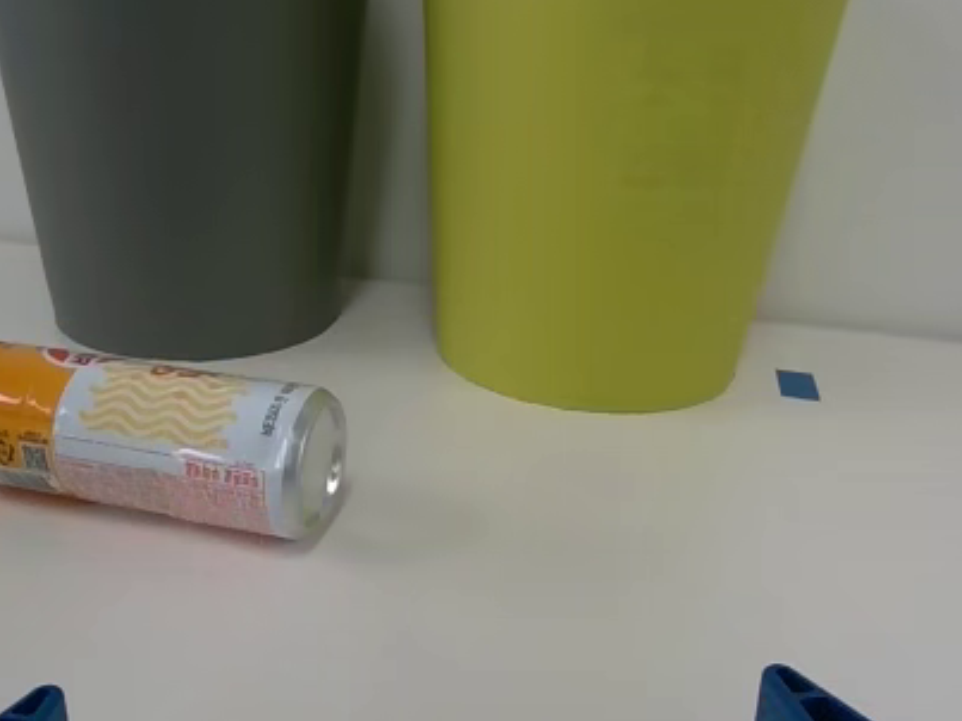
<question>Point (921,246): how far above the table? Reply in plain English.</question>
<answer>Relative to the table, the height of point (921,246) is 5.4 centimeters.</answer>
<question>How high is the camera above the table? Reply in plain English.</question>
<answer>The lens's height over the table is 17.9 centimeters.</answer>
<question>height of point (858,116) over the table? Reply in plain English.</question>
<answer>Relative to the table, the height of point (858,116) is 12.4 centimeters.</answer>
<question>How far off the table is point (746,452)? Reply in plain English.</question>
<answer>Relative to the table, the height of point (746,452) is 0.0 centimeters.</answer>
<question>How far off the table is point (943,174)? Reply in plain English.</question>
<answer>Point (943,174) is 9.6 centimeters above the table.</answer>
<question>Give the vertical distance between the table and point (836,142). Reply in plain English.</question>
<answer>Point (836,142) is 10.8 centimeters above the table.</answer>
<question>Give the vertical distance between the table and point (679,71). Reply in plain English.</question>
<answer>Measured up from the table, point (679,71) is at 15.2 centimeters.</answer>
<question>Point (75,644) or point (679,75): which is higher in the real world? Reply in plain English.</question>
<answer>The one that's higher is point (679,75).</answer>
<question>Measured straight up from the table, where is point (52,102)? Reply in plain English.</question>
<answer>Relative to the table, the height of point (52,102) is 12.3 centimeters.</answer>
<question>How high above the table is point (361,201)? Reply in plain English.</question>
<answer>Measured up from the table, point (361,201) is at 5.1 centimeters.</answer>
